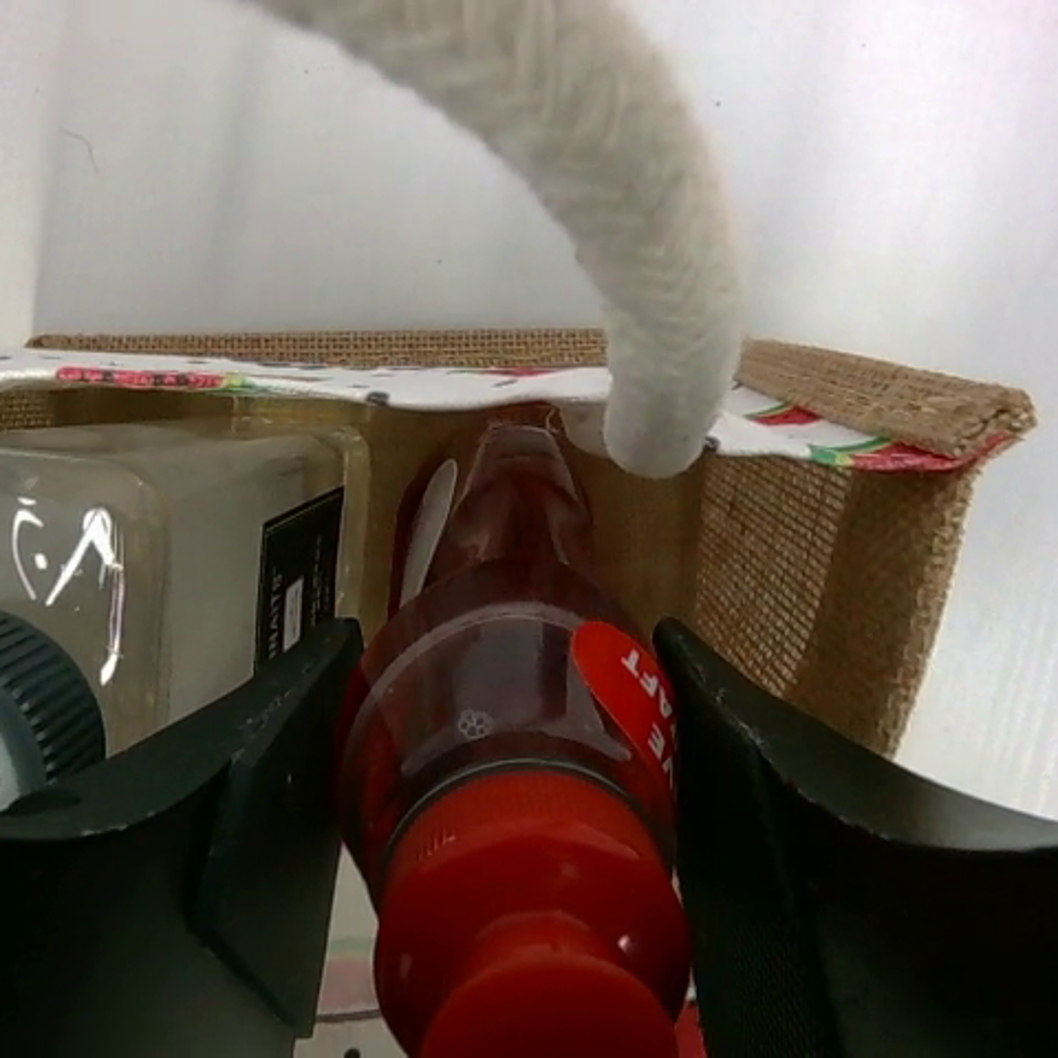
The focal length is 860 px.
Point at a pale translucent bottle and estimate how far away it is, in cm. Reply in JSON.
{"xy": [179, 552], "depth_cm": 12.1}
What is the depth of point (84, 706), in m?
0.106
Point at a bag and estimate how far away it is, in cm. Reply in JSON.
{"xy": [805, 556], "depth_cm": 15.6}
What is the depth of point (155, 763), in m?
0.086
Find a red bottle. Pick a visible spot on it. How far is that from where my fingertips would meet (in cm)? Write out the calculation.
Where the fingertips would meet: pixel (501, 641), depth: about 14.9 cm
Red bottle: pixel (508, 737), depth: about 9.2 cm
Ahead = object depth - fingertip depth = 9.2 - 14.9 = -5.7 cm
Right of the fingertips: about 0.0 cm
Down from the fingertips: about 0.3 cm
Straight-line distance = sqrt(ahead^2 + right^2 + down^2) = sqrt((-5.7)^2 + 0.0^2 + 0.3^2) = 5.7 cm
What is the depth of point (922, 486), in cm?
11.9
